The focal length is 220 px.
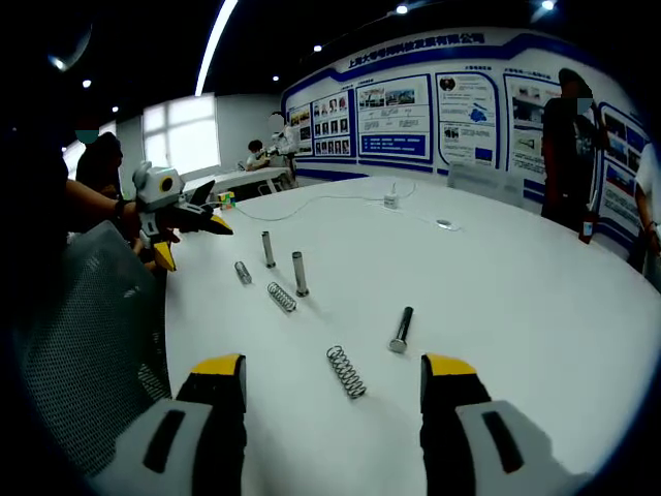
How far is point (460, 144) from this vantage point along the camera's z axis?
1.68 metres

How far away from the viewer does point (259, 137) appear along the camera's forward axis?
13.189ft

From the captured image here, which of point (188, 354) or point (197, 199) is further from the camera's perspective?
point (197, 199)

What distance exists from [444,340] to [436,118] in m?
2.36

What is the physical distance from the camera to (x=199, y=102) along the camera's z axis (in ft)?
9.51

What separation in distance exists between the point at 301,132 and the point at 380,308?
4.39 metres

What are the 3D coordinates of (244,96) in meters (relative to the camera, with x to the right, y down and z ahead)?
(-1.910, -3.354, 3.405)

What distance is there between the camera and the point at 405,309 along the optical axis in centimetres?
22.2

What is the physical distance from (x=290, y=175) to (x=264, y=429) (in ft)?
9.38

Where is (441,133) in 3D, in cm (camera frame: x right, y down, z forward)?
(110.0, -124.8, 178.8)

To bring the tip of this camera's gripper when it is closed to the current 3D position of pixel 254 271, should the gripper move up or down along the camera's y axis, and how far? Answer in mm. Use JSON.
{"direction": "up", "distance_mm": 36}

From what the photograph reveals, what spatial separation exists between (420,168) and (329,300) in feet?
7.86

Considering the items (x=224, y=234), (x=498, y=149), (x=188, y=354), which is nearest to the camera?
(x=188, y=354)

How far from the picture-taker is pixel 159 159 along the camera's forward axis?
2868 mm

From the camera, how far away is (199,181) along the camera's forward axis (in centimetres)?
247.8

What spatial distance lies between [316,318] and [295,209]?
1.503 feet

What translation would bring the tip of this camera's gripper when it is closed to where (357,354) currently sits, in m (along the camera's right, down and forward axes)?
(0.018, 0.031, 0.061)

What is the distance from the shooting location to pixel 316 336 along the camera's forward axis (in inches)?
8.26

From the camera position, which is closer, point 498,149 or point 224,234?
point 224,234

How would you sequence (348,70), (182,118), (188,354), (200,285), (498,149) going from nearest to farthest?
1. (188,354)
2. (200,285)
3. (498,149)
4. (348,70)
5. (182,118)

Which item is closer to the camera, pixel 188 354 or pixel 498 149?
pixel 188 354

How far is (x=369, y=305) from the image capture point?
249 millimetres

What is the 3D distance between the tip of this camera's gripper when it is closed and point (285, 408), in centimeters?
7.4

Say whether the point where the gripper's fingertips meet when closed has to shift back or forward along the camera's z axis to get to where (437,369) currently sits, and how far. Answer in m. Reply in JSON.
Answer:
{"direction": "back", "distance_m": 0.048}

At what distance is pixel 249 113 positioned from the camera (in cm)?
364.7

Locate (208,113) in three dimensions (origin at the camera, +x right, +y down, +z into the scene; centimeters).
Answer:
(-253.3, -284.5, 311.7)

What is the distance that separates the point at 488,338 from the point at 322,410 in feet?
0.60
